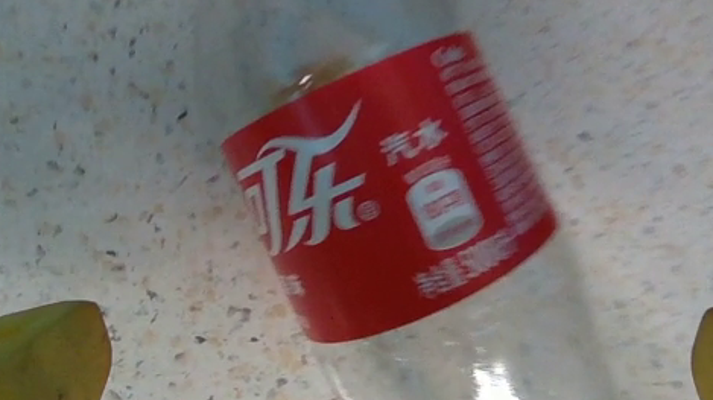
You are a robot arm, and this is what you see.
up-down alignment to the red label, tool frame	0.012m up
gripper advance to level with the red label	0.021m
